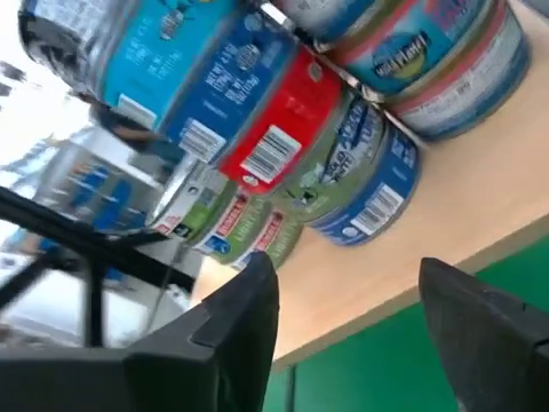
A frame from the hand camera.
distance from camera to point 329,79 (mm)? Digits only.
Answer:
189
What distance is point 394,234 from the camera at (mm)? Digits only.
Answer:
206
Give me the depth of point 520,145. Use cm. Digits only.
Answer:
16.3
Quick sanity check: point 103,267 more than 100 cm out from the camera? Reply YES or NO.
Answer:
NO
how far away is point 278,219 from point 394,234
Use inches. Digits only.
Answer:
4.4
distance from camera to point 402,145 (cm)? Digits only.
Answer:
20.8
